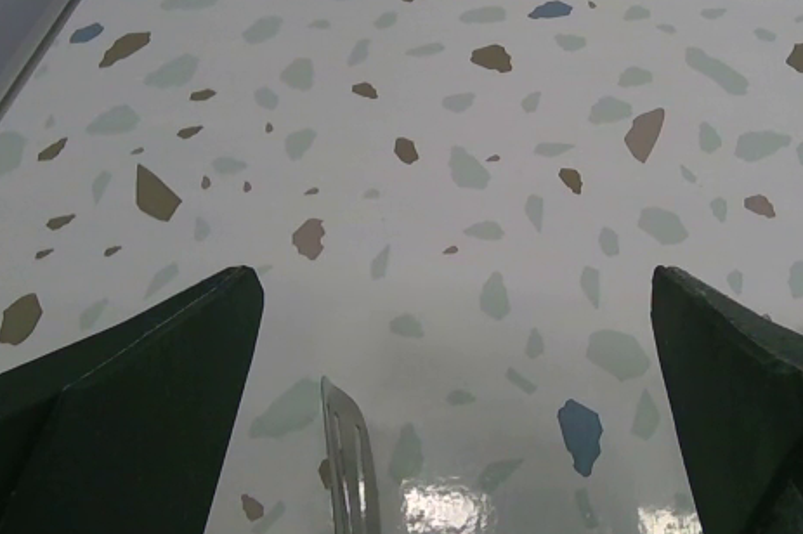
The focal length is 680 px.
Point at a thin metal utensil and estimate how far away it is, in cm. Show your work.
Pixel: (354, 498)
Edges: (331, 483), (374, 478)
Apparent size = sqrt((374 - 331)^2 + (483 - 478)^2) = 43 px
Real size: about 1.3 cm
Depth = focal length * real size / apparent size = 680 * 1.3 / 43 = 20.6 cm
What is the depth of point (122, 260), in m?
0.245
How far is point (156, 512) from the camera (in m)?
0.102
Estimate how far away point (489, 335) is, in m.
0.219
